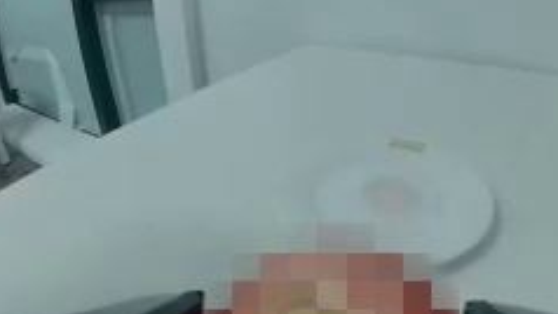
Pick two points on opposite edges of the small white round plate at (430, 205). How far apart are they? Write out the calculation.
Physical size ≈ 12.2 cm
Edge pixels: (325, 176), (490, 221)
Apparent size = √((490 - 325)² + (221 - 176)²) = 171 px
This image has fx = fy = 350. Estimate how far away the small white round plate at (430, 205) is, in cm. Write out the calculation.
Depth = focal length × physical size / apparent size = 350 × 12.2 / 171 = 25.0 cm
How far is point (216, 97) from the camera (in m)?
0.433
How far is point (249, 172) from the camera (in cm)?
28.3
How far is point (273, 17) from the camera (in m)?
0.719
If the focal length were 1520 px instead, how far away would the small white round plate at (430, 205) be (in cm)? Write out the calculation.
Depth = focal length × physical size / apparent size = 1520 × 12.2 / 171 = 108.4 cm
